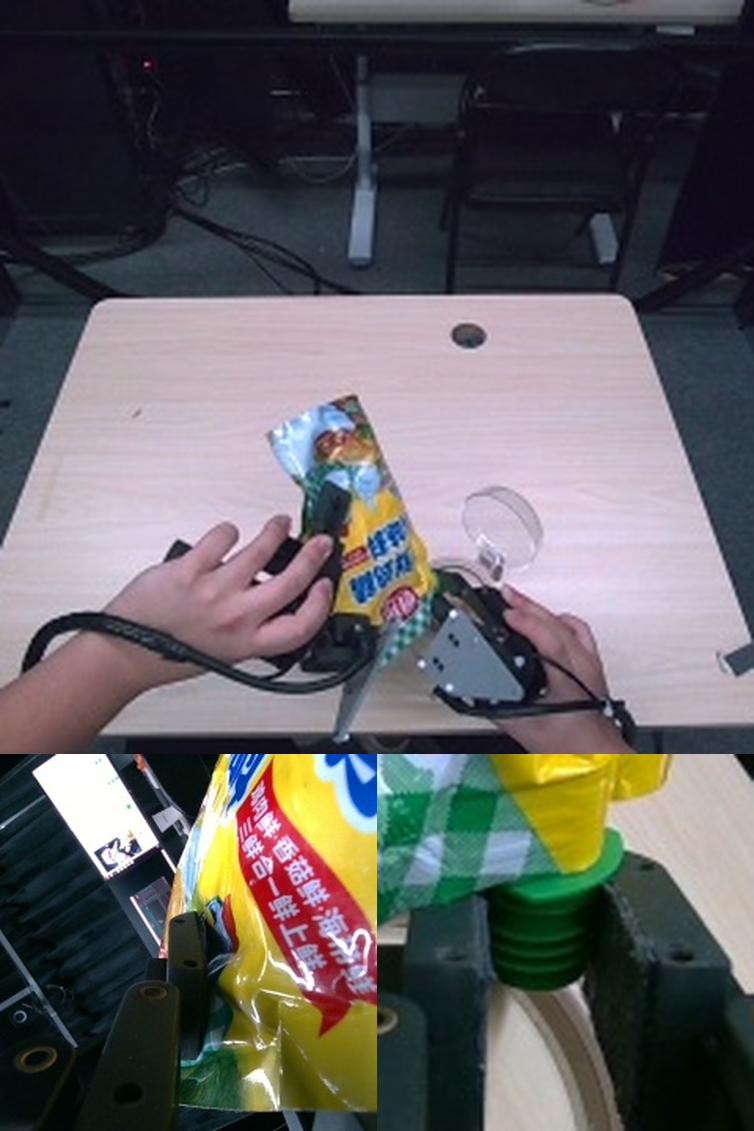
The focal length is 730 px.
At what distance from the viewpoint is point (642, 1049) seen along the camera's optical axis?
0.08 m

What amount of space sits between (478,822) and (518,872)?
0.034ft

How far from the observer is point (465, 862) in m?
0.09

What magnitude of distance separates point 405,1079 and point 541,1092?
0.20m

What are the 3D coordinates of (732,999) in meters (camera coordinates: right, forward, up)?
(0.017, 0.081, -0.006)

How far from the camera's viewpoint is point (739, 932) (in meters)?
0.42

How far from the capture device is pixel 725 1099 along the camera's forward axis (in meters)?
0.08

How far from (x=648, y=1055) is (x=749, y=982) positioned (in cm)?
32.6

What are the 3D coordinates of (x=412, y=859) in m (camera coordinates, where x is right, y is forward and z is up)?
(-0.017, 0.080, 0.009)

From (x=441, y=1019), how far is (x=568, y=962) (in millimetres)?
30

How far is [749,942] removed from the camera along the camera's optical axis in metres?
0.42

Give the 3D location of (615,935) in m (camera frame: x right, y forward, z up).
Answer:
(0.006, 0.090, 0.001)

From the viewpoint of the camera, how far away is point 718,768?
504mm

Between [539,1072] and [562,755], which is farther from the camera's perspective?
[539,1072]

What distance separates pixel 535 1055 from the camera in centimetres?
26.1

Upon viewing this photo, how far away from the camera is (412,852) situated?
0.260 feet

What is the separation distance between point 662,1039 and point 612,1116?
0.126 feet

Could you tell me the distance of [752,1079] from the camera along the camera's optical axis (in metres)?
0.07
